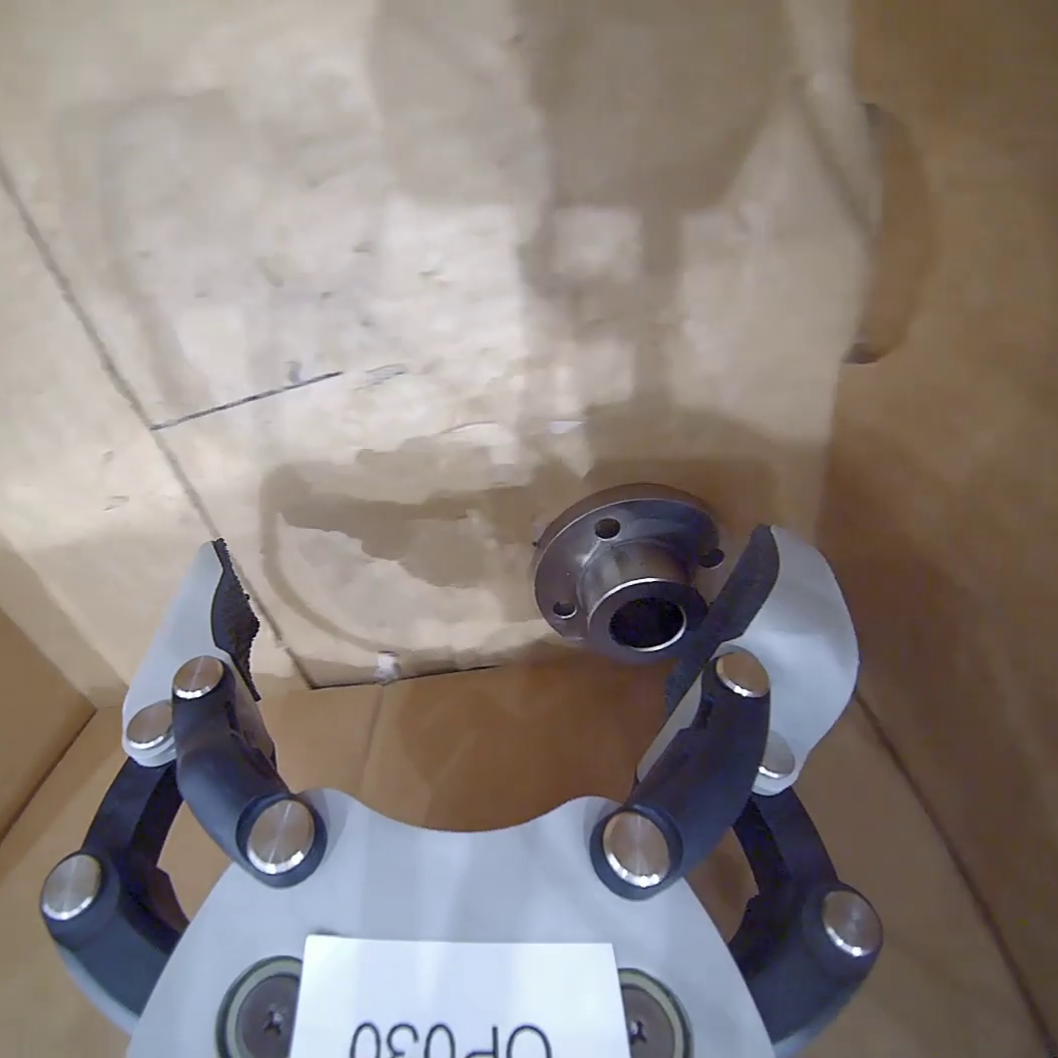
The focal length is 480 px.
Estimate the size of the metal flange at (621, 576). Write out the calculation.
Real size: about 4.8 cm
Edges: (596, 651), (652, 484)
Size in the image = sqrt((652 - 596)^2 + (651 - 484)^2) = 176 px
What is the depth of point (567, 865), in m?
0.06
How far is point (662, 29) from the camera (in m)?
0.08
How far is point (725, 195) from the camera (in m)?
0.09
